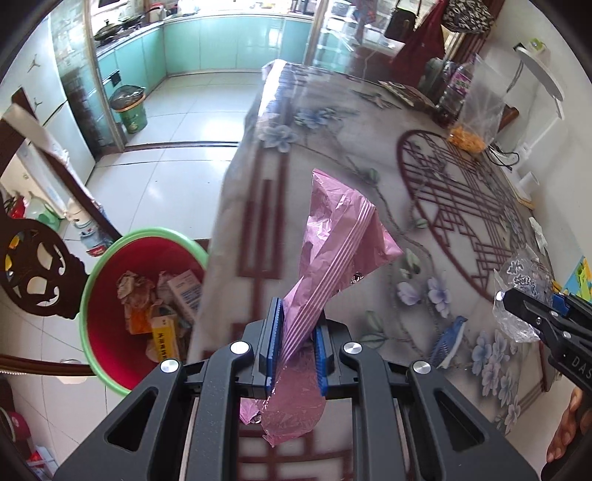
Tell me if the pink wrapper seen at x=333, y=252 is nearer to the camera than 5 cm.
No.
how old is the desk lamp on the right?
can't tell from the photo
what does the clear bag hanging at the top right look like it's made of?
thin clear plastic
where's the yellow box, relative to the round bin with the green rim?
inside the bin
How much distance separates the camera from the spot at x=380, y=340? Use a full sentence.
The z-distance from the camera to the spot at x=380, y=340 is 20 cm.
